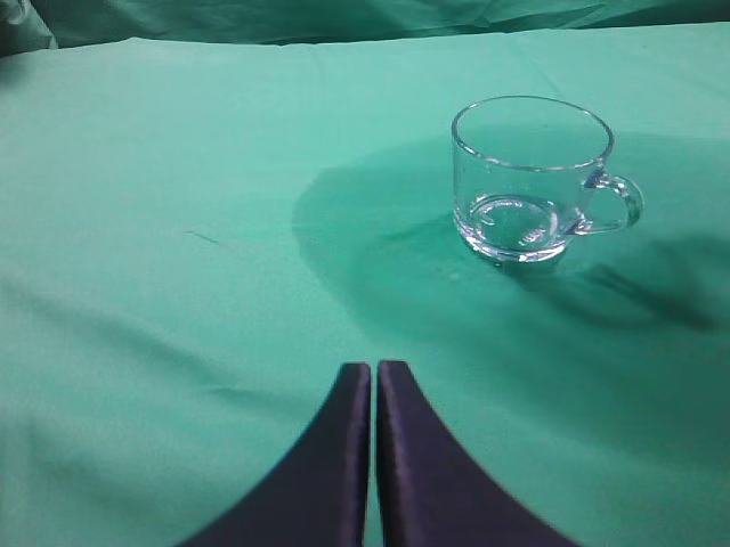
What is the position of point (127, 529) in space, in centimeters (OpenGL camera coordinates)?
(-9.7, -11.2, -23.1)

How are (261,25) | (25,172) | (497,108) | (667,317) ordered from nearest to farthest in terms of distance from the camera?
(667,317)
(497,108)
(25,172)
(261,25)

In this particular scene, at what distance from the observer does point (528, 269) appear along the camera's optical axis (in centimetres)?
33.9

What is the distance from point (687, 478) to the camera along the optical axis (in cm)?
23.5

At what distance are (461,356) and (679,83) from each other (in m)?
0.394

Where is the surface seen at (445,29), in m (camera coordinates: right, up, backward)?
(0.095, 0.269, -0.670)

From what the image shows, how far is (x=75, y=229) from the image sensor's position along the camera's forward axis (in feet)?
1.276

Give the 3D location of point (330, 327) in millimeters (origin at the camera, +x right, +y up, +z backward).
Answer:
(-19, -40, -311)

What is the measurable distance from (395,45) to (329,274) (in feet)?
1.230

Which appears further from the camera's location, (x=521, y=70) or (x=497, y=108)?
(x=521, y=70)

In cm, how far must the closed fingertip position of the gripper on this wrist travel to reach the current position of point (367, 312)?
19.9

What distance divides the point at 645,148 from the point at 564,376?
247 mm

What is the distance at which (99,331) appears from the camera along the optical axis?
0.316 metres

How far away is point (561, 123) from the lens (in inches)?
13.65

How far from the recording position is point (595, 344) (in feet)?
0.961

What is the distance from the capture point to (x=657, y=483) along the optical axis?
233 mm

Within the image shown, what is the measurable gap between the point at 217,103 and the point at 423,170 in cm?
22.4

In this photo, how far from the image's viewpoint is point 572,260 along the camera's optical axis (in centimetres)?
34.4

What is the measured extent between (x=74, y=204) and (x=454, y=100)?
0.330m

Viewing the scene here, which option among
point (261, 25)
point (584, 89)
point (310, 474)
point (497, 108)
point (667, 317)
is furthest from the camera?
point (261, 25)

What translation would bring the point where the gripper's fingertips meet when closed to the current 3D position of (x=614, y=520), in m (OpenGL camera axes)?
(0.096, -0.073, -0.102)

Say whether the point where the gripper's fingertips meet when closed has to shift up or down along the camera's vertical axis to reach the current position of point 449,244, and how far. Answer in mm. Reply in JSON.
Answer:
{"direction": "up", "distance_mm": 39}

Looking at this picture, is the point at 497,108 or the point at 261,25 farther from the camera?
the point at 261,25

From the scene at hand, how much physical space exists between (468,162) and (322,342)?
129mm

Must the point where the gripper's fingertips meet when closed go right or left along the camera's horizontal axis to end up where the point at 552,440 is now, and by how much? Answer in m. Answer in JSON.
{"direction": "right", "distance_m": 0.081}

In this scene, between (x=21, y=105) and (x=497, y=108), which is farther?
(x=21, y=105)

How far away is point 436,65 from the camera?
0.578 m
